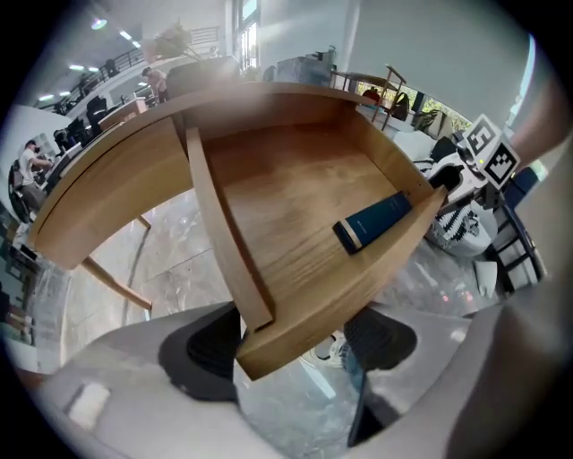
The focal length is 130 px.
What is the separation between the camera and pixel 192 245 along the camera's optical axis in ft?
1.541

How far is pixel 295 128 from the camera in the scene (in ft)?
0.822

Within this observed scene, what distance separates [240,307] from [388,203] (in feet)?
0.769

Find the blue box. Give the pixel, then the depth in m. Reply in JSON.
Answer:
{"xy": [374, 222], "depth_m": 0.164}

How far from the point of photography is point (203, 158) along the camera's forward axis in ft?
0.354

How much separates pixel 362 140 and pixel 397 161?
0.095 meters

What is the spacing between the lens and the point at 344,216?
0.185 m

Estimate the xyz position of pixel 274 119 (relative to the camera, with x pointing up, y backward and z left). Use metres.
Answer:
(0.226, -0.222, 0.030)

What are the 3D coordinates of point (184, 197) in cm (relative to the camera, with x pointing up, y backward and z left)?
(18.8, -59.7, 55.2)

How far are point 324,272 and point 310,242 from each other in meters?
0.038

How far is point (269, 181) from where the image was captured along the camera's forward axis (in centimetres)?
18.4

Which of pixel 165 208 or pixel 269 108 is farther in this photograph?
pixel 165 208

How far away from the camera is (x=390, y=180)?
0.241m

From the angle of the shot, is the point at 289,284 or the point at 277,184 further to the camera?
the point at 277,184

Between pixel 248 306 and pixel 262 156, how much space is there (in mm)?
212

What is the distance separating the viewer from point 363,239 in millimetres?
151

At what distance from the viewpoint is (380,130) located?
21.1 cm

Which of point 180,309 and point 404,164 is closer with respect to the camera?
point 404,164
